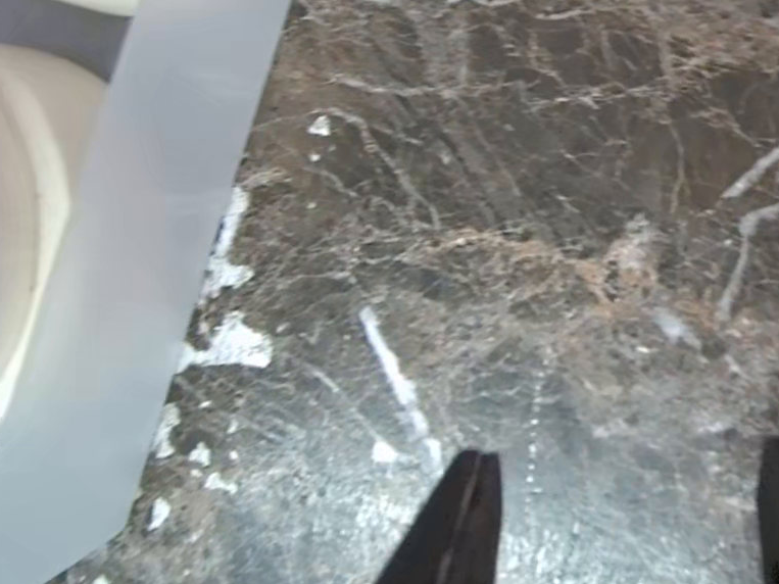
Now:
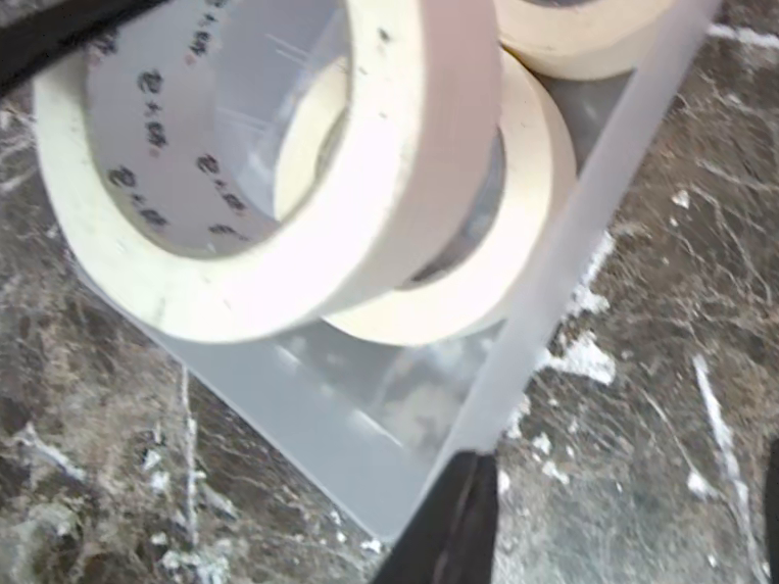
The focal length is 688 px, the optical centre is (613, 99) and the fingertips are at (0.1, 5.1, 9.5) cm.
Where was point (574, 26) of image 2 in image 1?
out of view
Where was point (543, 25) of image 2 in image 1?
out of view
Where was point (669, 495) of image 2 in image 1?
[354, 475]
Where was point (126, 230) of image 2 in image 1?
out of view
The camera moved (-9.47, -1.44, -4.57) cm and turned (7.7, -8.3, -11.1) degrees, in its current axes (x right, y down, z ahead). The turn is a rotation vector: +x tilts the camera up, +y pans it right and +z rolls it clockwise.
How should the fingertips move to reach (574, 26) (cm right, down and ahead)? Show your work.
Same point in image 1: out of view, so can't triangulate
Depth by eye ≈ 26.5 cm
Right of the camera ≈ -1.5 cm
Down from the camera ≈ -2.6 cm
Offset = (right, down, depth) − fingertips = (-1.5, -2.6, 26.5) − (0.1, 5.1, 9.5) = (-1.6, -7.7, 17.0) cm
Would the fingertips close on that exact spot? no
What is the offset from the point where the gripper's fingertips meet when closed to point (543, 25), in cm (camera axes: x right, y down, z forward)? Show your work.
Same point in image 1: out of view, so can't triangulate
Depth by eye ≈ 26.7 cm
Right of the camera ≈ -2.7 cm
Down from the camera ≈ -2.7 cm
Offset = (right, down, depth) − fingertips = (-2.7, -2.7, 26.7) − (0.1, 5.1, 9.5) = (-2.8, -7.8, 17.2) cm
Would the fingertips close on that exact spot? no
